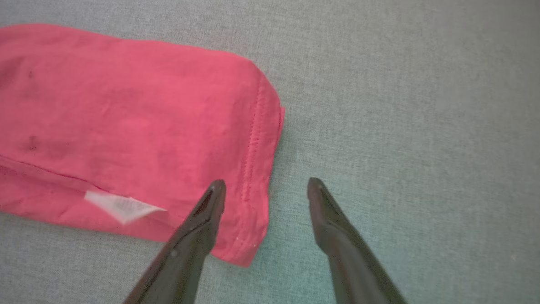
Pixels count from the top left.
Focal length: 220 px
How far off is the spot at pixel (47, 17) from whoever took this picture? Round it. Its depth is about 18 centimetres.
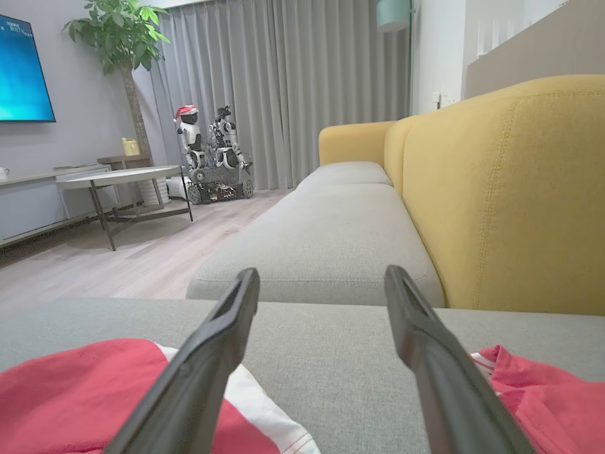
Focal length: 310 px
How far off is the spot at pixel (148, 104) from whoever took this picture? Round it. Its depth is about 373 centimetres.
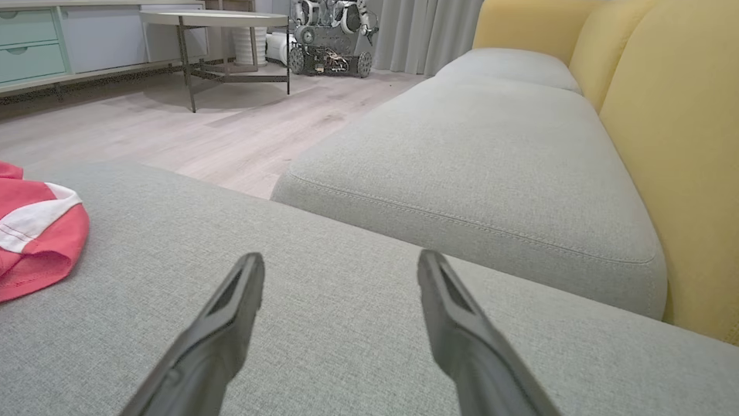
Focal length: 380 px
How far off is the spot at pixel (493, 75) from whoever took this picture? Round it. Its depth is about 150 centimetres.
